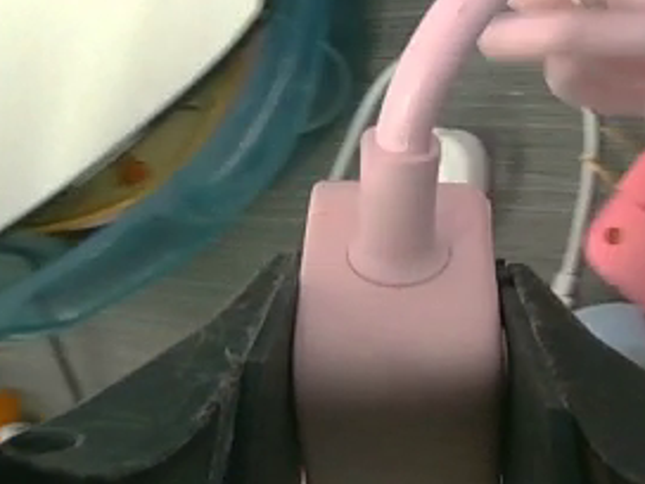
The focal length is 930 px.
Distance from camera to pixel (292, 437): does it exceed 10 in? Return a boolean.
false
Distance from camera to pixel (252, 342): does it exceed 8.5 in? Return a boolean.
false
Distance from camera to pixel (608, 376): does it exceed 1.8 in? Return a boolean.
true
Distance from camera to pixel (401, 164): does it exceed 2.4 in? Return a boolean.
true
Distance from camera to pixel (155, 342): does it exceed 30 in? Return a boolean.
false
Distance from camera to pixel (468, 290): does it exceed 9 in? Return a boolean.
false
